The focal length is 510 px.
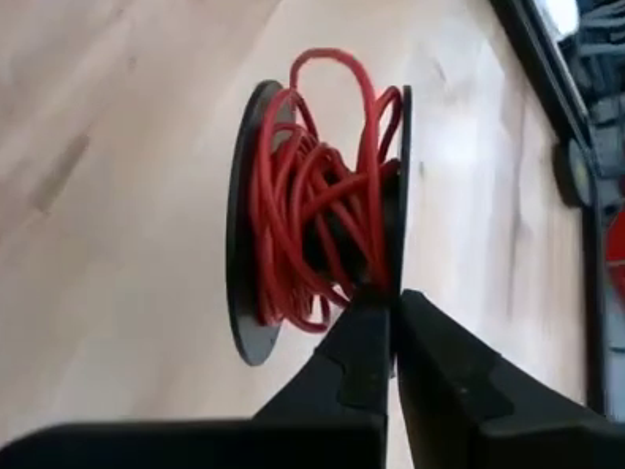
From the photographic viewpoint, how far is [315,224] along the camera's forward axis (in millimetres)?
122

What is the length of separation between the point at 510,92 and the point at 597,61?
3274mm

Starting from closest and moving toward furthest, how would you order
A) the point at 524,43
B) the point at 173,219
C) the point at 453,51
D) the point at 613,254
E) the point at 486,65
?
the point at 173,219 → the point at 453,51 → the point at 486,65 → the point at 524,43 → the point at 613,254

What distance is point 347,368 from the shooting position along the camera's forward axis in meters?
0.070

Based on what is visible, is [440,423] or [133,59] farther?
[133,59]

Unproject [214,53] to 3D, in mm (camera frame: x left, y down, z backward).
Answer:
(38, -70, -198)

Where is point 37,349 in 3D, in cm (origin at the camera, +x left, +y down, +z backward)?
(7.0, 2.9, -13.4)

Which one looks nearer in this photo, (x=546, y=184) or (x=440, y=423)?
(x=440, y=423)

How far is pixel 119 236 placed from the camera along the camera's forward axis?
0.513 ft

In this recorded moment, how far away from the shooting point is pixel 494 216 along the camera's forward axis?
386mm

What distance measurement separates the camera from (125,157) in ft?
0.533

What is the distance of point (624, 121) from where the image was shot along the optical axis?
353.0cm

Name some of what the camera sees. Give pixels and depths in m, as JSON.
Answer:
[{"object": "small black reel", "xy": [309, 203], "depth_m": 0.121}]

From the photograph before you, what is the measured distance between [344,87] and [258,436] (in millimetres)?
244

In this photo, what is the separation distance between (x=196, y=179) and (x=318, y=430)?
6.10 inches

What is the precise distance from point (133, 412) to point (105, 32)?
11.7cm

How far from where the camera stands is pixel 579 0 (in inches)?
94.44

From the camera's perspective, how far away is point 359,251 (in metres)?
0.119
